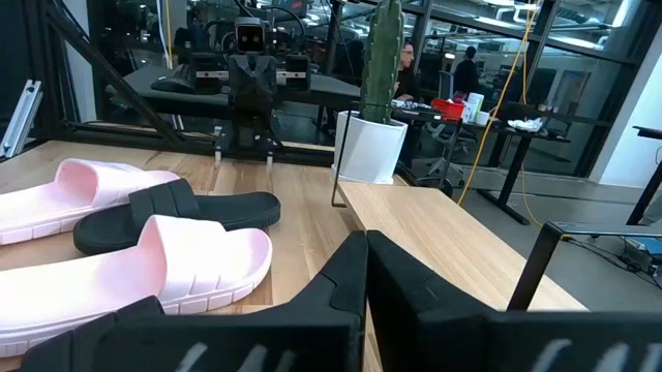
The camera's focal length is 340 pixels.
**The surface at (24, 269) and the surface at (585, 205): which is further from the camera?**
the surface at (585, 205)

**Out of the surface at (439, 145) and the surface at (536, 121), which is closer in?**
the surface at (536, 121)

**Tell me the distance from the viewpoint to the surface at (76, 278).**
~1 foot

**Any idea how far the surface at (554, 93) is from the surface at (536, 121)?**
~8 feet

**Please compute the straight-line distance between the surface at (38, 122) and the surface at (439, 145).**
~12 feet

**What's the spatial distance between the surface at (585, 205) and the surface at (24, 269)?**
~15 feet

